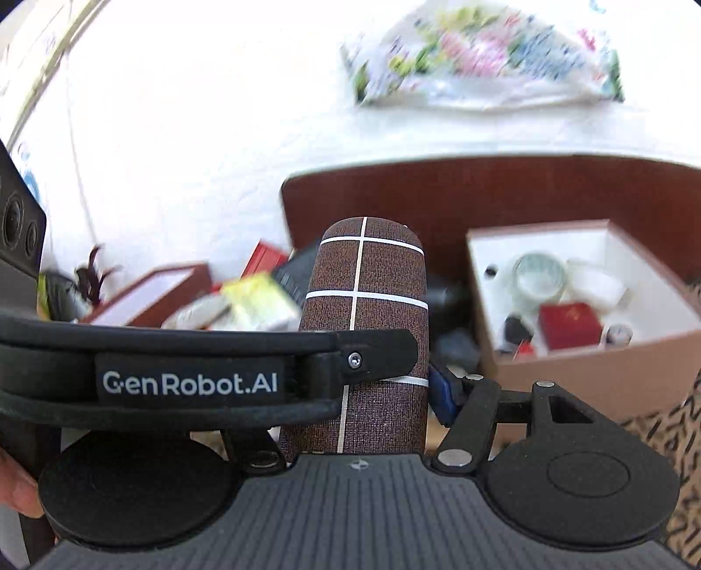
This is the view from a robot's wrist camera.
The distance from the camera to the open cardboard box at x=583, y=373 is 0.232 m.
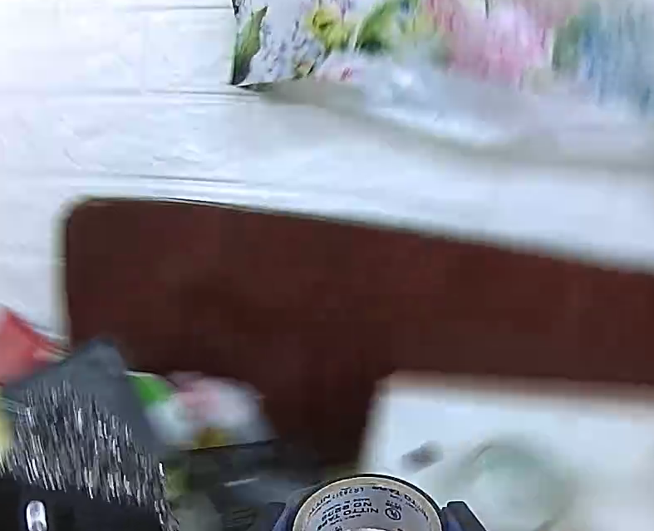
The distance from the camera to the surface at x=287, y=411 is 0.543 m.
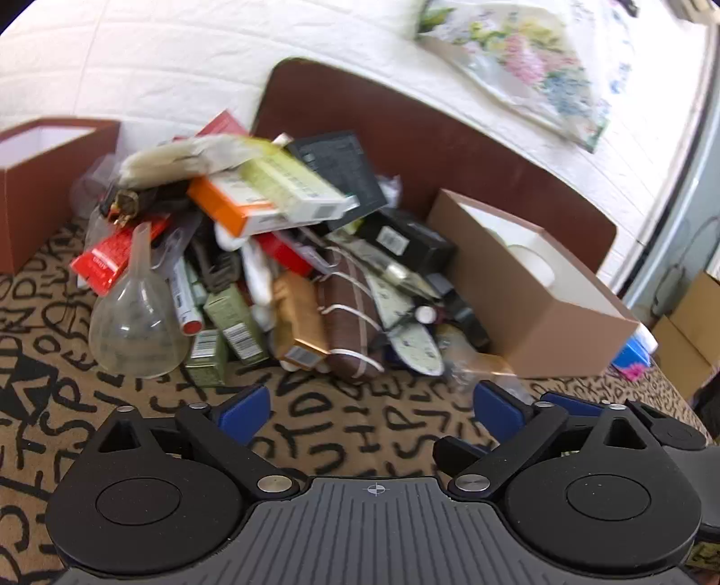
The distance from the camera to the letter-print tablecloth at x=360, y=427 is 0.243 m.
